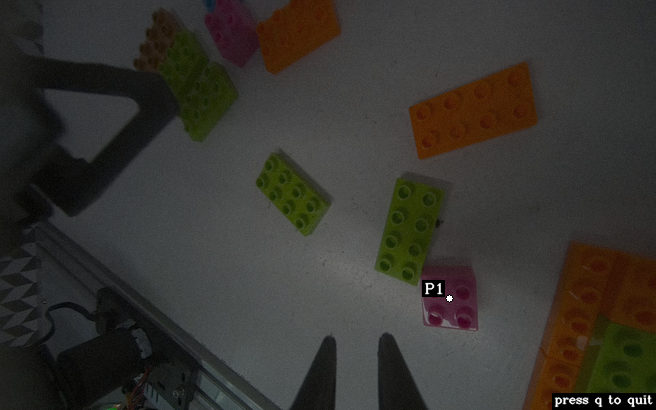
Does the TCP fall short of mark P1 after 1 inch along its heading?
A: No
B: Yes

B

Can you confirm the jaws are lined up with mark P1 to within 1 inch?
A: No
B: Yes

A

